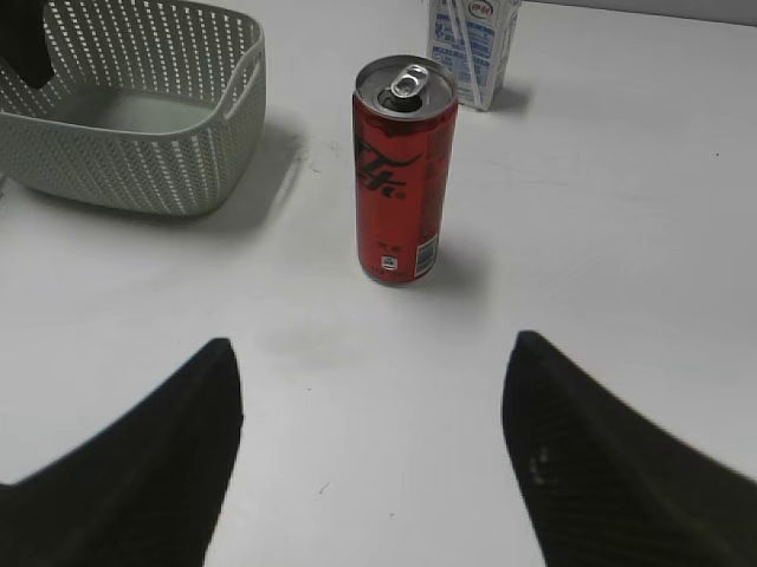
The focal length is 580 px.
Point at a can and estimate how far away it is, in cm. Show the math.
Location: (406, 93)
Edge pixels: (356, 169), (447, 169)
Apparent size = 447 - 356 = 91 px
Actual size ≈ 5.0 cm
Depth = focal length · actual size / apparent size = 580 · 5.0 / 91 = 31.9 cm
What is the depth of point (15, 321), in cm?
37.6
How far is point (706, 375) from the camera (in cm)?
35.2
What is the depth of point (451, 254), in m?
0.410
